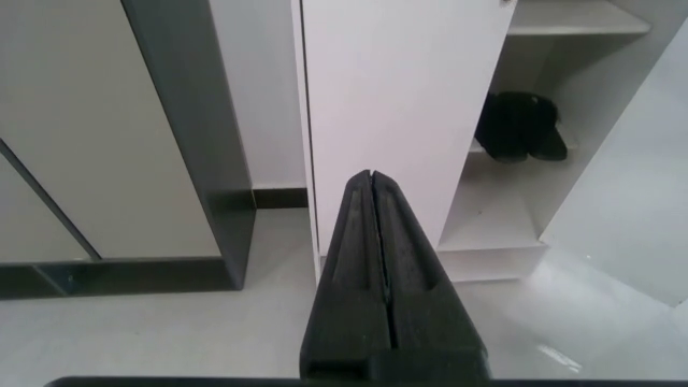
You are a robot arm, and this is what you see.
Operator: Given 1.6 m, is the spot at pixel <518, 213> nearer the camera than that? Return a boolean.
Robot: true
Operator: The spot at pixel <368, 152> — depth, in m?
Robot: 0.516 m
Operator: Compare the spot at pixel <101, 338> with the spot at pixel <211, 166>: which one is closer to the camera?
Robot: the spot at pixel <211, 166>
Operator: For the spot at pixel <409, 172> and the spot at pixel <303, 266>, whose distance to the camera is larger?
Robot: the spot at pixel <303, 266>
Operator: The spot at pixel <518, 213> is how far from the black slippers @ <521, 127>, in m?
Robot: 0.223 m
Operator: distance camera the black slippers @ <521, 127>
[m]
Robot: 0.621 m
